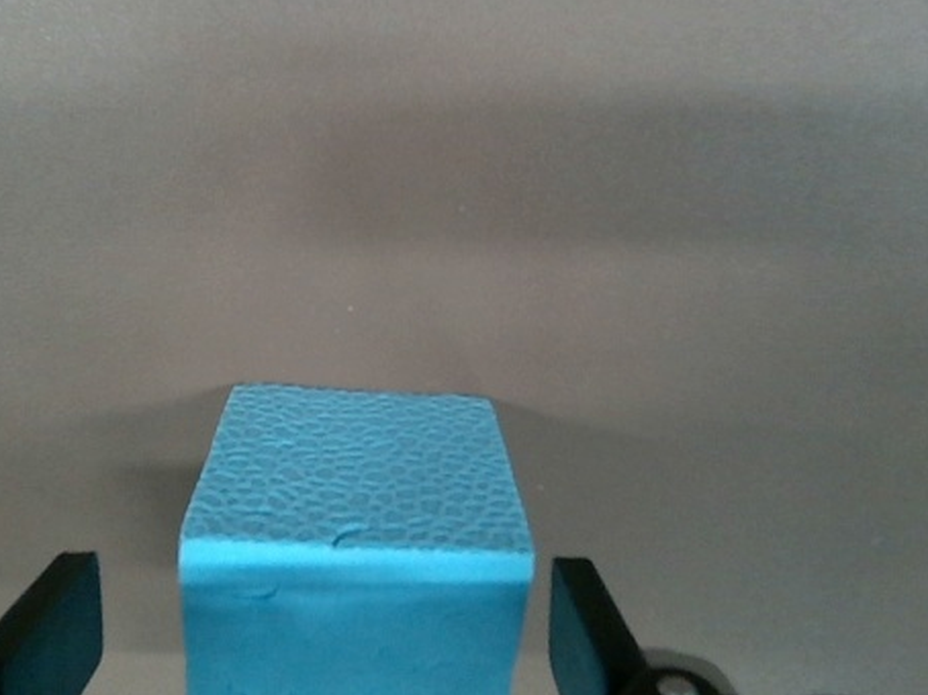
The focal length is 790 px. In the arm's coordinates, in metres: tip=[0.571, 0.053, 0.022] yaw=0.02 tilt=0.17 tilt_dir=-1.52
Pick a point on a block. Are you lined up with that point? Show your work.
Block: pixel (360, 552)
Spot straight below the gripper: (333, 577)
Gap right in the image ≈ 0.008 m
Gap up in the image ≈ 0.026 m
Image right, in the arm's axes = (cos(yaw), sin(yaw)) = (cos(0.02), sin(0.02)) = (1.000, 0.020)
Image up, in the arm's axes = (-sin(yaw), cos(yaw)) = (-0.020, 1.000)
Move = gap right × image right + gap up × image up = 0.008 × (1.000, 0.020) + 0.026 × (-0.020, 1.000) = (0.007, 0.026) m
Target = tip + move = (0.571, 0.053) + (0.007, 0.026) = (0.578, 0.079) m
Length of the move = √(0.007² + 0.026²) = 0.027 m
Lined up (within 0.02 m)? 0.027 ≥ 0.02, so no
